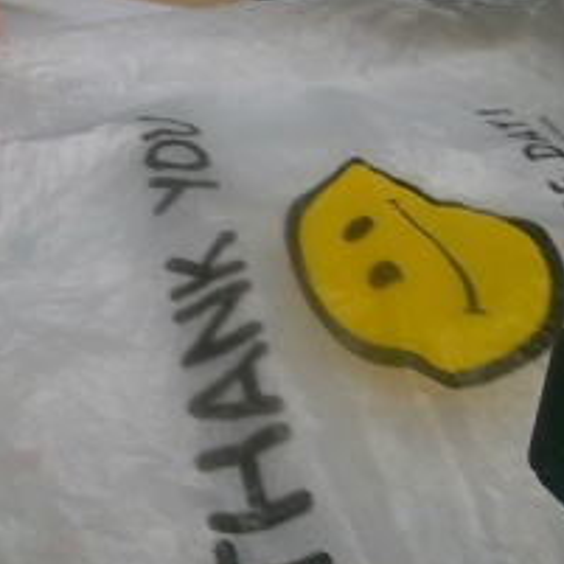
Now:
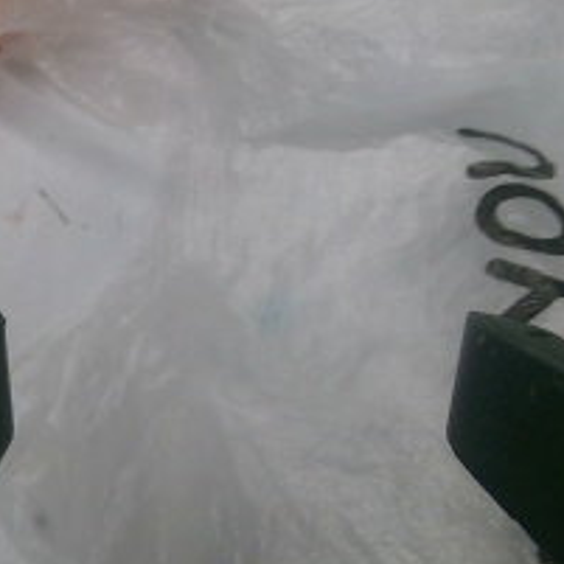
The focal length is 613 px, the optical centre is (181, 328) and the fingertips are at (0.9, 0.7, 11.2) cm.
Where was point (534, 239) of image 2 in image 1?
[177, 164]
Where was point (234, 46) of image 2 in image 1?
out of view
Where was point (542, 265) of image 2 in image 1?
[183, 176]
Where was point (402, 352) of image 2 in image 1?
[96, 236]
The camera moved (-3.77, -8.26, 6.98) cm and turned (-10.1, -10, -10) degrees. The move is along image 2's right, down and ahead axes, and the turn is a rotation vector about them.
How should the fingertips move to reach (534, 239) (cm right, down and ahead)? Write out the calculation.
In image 1: (177, 164)
Lens distortion: small
Corrected for the turn = (177, 164) rotated by (10.1, 10, 10) degrees = (329, 49)
Shift in x = 329 - 534 = -205 px
Pixels from centre = 329 - 181 = 148 px
Depth = (focal length * move right - pixels from centre * move ahead) / shift = (613 * (-3.77) - 148 * 6.98) / (-205) = (-2311.01 - 1033.04) / (-205) = -3344.05 / (-205) = 16.3 cm
Right of the camera = (x - centre x) * depth / focal length = (534 - 181) * 16.3 / 613 = 9.4 cm
Down from the camera = (y - centre y) * depth / focal length = (239 - 328) * 16.3 / 613 = -2.4 cm
From the fingertips = (right, down, depth) - fingertips = (9.4, -2.4, 16.3) - (0.9, 0.7, 11.2) = (8.5, -3.1, 5.1) cm
If I closed now, would that point be between the fingertips? no
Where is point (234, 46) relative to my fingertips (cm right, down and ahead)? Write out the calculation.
In image 1: out of view, so can't triangulate
Depth by eye ≈ 25.6 cm
Right of the camera = (x - centre x) * depth / focal length = (234 - 181) * 25.6 / 613 = 2.2 cm
Down from the camera = (y - centre y) * depth / focal length = (46 - 328) * 25.6 / 613 = -11.8 cm
From the fingertips = (right, down, depth) - fingertips = (2.2, -11.8, 25.6) - (0.9, 0.7, 11.2) = (1.3, -12.5, 14.4) cm
If I closed now, would that point be between the fingertips? no
